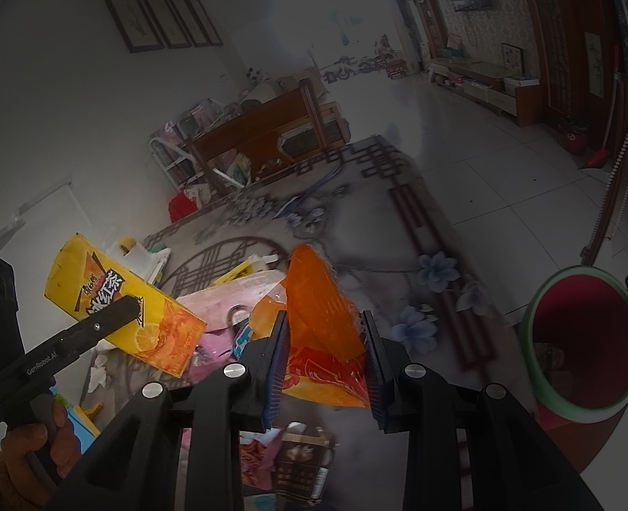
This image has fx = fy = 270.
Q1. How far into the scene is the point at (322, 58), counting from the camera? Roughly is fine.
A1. 14 ft.

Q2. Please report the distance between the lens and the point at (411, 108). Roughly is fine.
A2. 9 ft.

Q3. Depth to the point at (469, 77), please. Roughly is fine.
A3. 7 ft.

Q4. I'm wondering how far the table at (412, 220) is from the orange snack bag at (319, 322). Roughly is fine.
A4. 1 ft.

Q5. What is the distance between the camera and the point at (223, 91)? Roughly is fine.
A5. 7 ft.

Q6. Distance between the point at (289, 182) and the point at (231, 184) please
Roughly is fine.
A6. 2 ft.

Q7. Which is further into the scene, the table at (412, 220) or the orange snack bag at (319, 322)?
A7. The table.

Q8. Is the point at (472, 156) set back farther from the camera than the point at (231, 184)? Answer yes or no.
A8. Yes.

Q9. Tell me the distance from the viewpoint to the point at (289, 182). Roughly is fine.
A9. 2 ft.

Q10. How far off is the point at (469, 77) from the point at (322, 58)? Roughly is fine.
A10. 10 ft.

